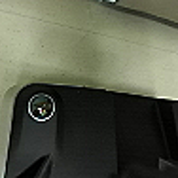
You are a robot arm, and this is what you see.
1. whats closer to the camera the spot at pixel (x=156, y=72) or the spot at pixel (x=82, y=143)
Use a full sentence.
For the spot at pixel (x=156, y=72) versus the spot at pixel (x=82, y=143), closer to the camera is the spot at pixel (x=82, y=143).
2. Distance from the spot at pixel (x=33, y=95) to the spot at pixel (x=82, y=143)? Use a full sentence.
The spot at pixel (x=82, y=143) and the spot at pixel (x=33, y=95) are 14.0 cm apart.
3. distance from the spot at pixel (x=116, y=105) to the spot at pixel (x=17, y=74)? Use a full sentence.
The actual distance between the spot at pixel (x=116, y=105) and the spot at pixel (x=17, y=74) is close to 36.9 cm.
